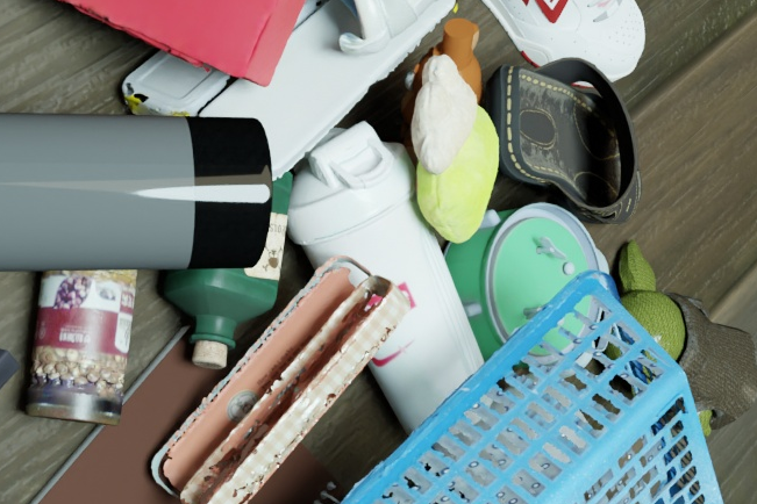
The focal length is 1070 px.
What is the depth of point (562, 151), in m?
0.760
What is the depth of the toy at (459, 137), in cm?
66.7
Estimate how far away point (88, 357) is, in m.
0.600
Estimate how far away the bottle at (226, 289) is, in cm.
66.9
